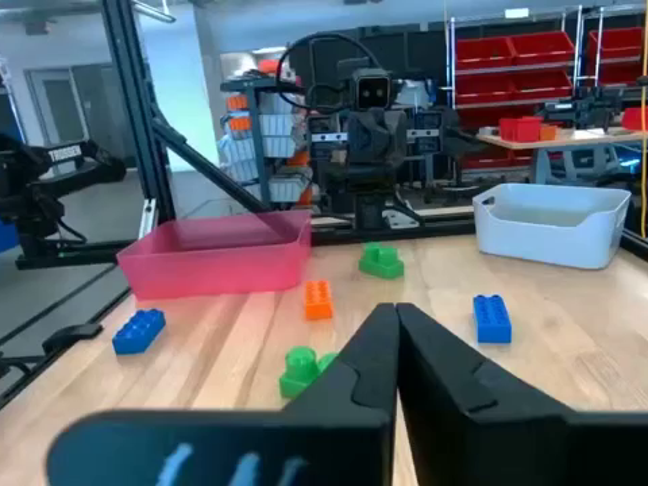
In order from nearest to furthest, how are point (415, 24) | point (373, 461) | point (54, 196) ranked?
point (373, 461)
point (54, 196)
point (415, 24)

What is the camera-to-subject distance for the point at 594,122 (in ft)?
8.126

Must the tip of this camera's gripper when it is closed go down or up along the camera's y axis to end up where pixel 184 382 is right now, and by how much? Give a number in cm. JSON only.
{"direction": "down", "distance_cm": 11.2}

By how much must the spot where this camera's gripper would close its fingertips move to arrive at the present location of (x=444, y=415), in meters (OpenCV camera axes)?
(0.000, 0.007, -0.044)

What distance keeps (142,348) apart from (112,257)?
0.370m

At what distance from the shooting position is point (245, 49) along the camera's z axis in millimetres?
4730

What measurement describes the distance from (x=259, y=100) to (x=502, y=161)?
2.530 metres

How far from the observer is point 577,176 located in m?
3.156

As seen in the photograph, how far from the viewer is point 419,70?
407.7 centimetres

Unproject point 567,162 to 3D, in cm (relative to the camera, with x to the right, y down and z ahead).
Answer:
(182.2, -60.0, 313.4)

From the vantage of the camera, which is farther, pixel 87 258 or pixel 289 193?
pixel 289 193

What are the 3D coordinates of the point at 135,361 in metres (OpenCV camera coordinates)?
(-0.194, 0.122, 0.463)

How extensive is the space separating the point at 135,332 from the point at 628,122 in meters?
2.882

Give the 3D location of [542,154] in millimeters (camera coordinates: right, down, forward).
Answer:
(1348, -546, 2604)

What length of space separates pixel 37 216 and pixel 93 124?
4.548 m

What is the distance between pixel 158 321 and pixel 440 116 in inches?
142.38

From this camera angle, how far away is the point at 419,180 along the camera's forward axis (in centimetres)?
435.2

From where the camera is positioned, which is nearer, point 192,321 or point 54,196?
point 192,321

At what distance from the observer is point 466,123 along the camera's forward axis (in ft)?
12.568

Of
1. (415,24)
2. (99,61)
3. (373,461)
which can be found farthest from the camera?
(99,61)

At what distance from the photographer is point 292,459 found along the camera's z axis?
36mm

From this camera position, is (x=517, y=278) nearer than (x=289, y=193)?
Yes

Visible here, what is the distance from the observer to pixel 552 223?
26.01 inches

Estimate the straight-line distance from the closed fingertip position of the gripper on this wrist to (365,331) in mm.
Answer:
23

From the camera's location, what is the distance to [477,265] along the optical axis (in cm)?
60.3

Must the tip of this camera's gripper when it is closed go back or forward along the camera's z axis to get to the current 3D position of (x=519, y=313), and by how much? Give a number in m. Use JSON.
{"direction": "forward", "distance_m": 0.356}

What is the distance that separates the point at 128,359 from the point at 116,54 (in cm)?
47.3
